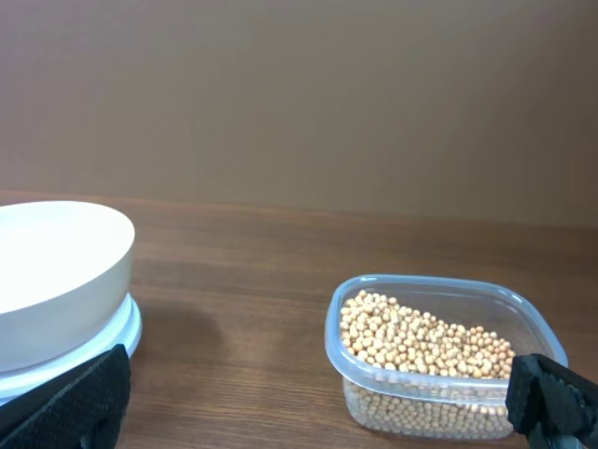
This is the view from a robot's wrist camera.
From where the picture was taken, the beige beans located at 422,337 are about 307mm away.
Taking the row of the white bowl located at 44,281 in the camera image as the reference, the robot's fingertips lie below it.
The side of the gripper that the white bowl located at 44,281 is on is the left.
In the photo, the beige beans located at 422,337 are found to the right of the gripper.
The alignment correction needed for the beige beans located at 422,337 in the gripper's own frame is 73mm right and 135mm down.
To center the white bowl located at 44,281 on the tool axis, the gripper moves 257mm left and 127mm down.
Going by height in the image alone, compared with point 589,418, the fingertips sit higher.
